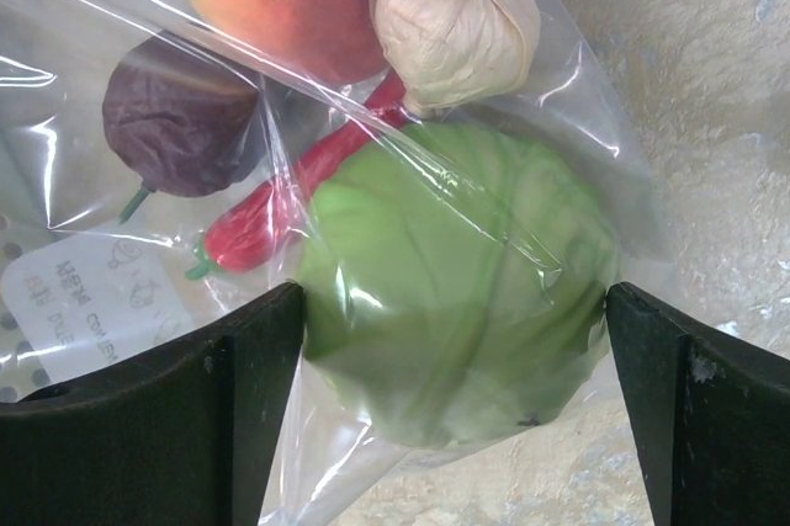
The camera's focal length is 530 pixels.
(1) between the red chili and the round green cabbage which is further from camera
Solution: red chili
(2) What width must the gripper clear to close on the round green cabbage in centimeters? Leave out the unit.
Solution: 8.3
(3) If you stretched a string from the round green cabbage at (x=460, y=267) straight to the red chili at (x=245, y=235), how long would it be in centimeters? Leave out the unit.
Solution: 11.4
